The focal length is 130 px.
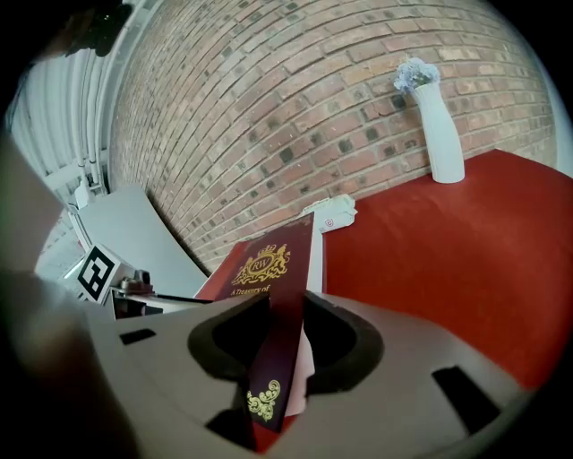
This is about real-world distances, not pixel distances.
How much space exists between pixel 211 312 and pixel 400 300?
0.652 feet

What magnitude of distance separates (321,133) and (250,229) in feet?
1.60

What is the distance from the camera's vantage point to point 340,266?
0.23 meters

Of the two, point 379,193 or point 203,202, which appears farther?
point 203,202

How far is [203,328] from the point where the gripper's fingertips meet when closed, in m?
0.07

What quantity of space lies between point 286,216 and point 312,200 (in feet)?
0.41

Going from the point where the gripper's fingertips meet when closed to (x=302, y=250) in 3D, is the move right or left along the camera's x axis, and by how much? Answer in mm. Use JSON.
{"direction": "right", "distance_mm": 23}

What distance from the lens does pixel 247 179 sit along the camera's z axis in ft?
1.62

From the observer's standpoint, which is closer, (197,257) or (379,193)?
(379,193)

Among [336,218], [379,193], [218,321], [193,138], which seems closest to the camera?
[218,321]

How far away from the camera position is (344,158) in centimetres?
36.0

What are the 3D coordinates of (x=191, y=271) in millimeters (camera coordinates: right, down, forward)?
(-716, 332, 867)

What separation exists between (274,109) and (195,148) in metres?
0.39

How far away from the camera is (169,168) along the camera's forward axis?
22.95 inches

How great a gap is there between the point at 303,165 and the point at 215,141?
361 mm

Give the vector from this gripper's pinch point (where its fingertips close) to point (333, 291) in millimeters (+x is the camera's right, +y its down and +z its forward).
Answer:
(81, 49, 88)

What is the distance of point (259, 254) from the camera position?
6.45 inches

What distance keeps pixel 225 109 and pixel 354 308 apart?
24.04 inches

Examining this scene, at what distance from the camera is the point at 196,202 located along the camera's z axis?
646 mm

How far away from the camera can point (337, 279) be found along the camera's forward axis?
0.688ft

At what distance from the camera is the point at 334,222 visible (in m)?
0.31

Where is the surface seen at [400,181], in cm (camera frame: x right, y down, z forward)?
(35.2, -14.0, 33.2)

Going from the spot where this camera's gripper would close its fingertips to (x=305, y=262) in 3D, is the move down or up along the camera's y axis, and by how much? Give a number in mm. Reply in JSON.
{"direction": "up", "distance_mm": 20}

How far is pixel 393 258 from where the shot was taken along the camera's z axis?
178 mm

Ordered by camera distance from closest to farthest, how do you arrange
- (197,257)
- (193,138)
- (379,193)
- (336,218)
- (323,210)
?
1. (336,218)
2. (323,210)
3. (379,193)
4. (193,138)
5. (197,257)

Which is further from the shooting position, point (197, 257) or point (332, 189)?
point (197, 257)

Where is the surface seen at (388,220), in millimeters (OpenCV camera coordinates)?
(220, -15, 252)
